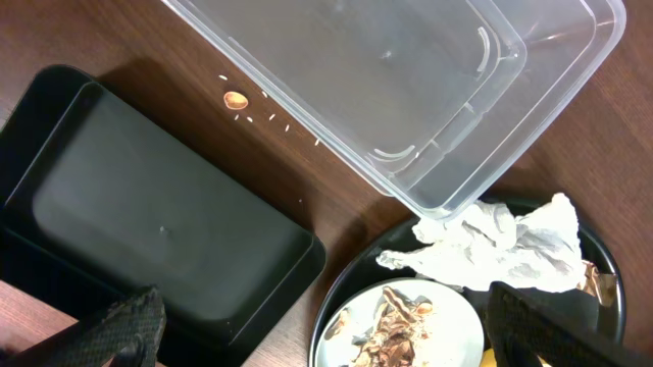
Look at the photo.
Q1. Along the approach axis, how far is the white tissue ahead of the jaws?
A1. 19 cm

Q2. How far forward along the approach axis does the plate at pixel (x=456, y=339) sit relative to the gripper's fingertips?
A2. 18 cm

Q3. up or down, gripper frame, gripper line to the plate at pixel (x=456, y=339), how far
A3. down: 25 cm

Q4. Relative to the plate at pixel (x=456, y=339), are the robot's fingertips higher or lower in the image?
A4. higher

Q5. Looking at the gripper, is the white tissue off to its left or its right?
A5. right

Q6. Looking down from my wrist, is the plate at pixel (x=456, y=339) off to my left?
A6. no

